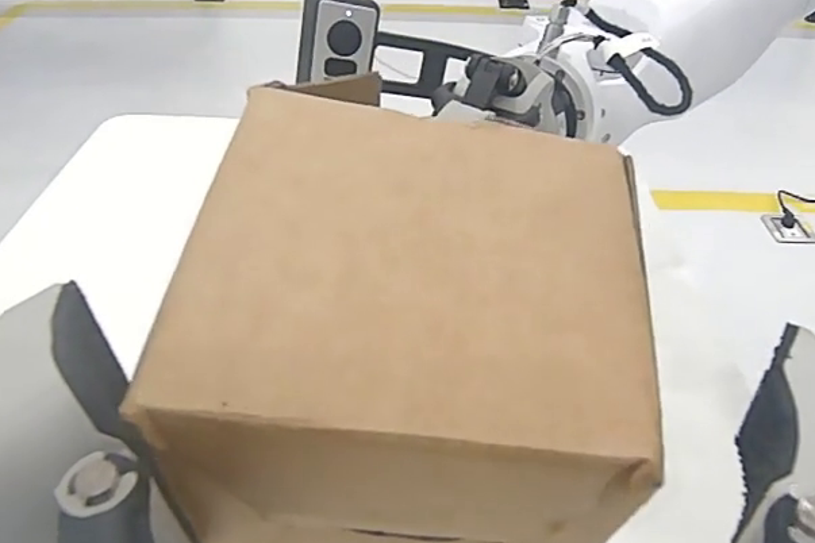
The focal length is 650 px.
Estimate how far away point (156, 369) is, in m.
0.085
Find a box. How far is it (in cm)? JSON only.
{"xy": [415, 350], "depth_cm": 9.2}
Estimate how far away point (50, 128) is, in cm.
198.5
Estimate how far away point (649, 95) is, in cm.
34.7
